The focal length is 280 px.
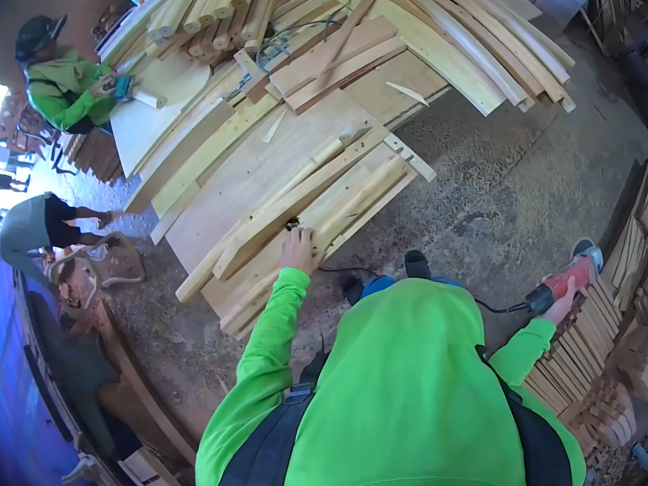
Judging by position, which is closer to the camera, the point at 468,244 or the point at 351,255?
the point at 468,244

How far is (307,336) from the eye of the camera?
152.3 centimetres

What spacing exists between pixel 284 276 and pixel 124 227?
2048 millimetres

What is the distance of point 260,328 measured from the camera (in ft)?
1.652

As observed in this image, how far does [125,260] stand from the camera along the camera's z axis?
1.854 metres

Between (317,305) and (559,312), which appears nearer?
(559,312)

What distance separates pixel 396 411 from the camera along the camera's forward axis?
0.220 m

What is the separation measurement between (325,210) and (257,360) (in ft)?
1.325

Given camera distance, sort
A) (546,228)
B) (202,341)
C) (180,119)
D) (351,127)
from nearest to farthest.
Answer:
1. (351,127)
2. (180,119)
3. (546,228)
4. (202,341)

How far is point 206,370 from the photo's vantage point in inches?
66.34

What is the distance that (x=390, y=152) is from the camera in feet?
2.226

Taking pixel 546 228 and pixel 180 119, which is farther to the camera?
pixel 546 228

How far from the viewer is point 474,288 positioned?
133.9 cm

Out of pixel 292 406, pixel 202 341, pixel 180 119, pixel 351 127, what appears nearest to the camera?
pixel 292 406

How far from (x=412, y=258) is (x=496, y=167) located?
72.4 cm

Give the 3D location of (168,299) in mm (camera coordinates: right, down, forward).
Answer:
(-1126, 400, 1749)

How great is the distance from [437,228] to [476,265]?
297mm

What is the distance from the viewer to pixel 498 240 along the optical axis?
1287mm

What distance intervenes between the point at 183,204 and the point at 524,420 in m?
0.967

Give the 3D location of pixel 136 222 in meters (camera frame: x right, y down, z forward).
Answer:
(-1.502, -0.163, 1.844)

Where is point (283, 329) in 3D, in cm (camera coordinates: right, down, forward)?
(-7.9, 16.5, 51.0)

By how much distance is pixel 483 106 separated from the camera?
0.642 meters

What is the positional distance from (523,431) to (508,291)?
1374 millimetres
